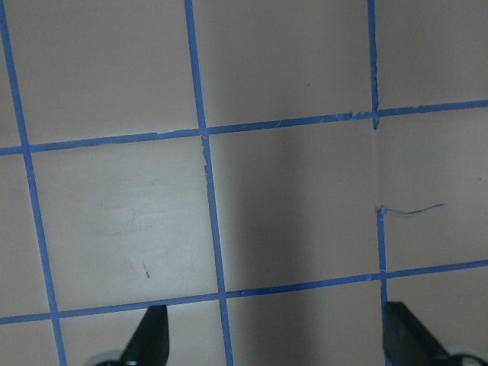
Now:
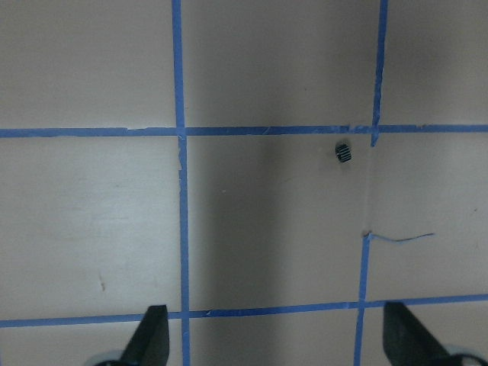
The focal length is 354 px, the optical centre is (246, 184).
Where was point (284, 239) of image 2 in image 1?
[303, 219]
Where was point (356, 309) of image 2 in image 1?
[379, 281]
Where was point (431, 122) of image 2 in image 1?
[427, 101]
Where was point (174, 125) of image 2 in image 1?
[196, 126]
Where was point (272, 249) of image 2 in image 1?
[294, 230]
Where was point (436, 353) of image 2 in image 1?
on the gripper
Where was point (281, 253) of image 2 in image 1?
[302, 233]
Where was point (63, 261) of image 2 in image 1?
[112, 254]
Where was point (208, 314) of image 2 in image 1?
[242, 294]
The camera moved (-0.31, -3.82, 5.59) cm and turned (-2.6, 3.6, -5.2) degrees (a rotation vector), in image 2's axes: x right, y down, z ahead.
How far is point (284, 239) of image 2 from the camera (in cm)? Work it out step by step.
In image 1: (303, 219)
Lens distortion: small
With the camera's turn undone = (303, 219) rotated by (2.6, -3.6, 5.2) degrees = (278, 207)
Shift in y = 207 - 239 = -32 px
Pixels from centre = 207 - 184 = 23 px
Depth = (focal length * move down - pixels from centre * move ahead) / shift = (354 * (-3.82) - 23 * 5.59) / (-32) = (-1352.28 - 128.57) / (-32) = -1480.85 / (-32) = 46.3 cm
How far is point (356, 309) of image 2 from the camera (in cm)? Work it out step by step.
In image 1: (379, 281)
Lens distortion: small
With the camera's turn undone = (379, 281) rotated by (2.6, -3.6, 5.2) degrees = (345, 272)
Shift in y = 272 - 309 = -37 px
Pixels from centre = 272 - 184 = 88 px
Depth = (focal length * move down - pixels from centre * move ahead) / shift = (354 * (-3.82) - 88 * 5.59) / (-37) = (-1352.28 - 491.92) / (-37) = -1844.2 / (-37) = 49.8 cm
